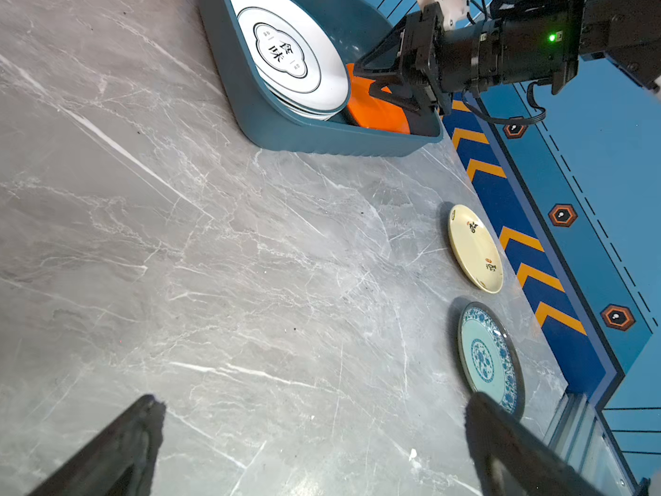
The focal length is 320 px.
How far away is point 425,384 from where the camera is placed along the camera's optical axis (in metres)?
0.38

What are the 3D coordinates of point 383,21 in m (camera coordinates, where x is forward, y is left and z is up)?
(0.522, -0.089, 0.359)

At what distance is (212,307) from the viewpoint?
0.25m

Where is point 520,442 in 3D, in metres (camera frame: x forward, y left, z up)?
(0.079, -0.045, -0.043)

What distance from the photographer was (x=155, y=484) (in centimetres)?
19.2

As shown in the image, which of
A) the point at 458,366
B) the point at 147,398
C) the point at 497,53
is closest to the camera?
the point at 147,398

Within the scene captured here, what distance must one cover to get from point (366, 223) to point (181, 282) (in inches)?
9.61

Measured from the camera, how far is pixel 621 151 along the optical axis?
0.59 m

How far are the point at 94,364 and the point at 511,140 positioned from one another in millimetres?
799

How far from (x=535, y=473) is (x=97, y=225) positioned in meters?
0.26

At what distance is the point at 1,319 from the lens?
6.72 inches

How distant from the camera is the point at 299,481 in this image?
0.25 m

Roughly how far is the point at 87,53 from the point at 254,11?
0.623 ft

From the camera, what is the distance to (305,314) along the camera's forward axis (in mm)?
304

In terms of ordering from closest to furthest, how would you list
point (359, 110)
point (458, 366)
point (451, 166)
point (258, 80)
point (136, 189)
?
point (136, 189)
point (258, 80)
point (458, 366)
point (359, 110)
point (451, 166)

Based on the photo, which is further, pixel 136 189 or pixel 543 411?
pixel 543 411

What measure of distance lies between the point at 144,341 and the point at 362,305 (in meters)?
0.22

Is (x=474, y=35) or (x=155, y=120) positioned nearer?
(x=155, y=120)

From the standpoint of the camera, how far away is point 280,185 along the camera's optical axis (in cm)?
34.0

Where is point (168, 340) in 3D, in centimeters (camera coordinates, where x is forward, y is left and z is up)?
(22.2, 11.6, -6.1)

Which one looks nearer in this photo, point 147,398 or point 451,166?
point 147,398

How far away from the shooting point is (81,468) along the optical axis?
0.206 ft

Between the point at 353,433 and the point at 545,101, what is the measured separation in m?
0.70
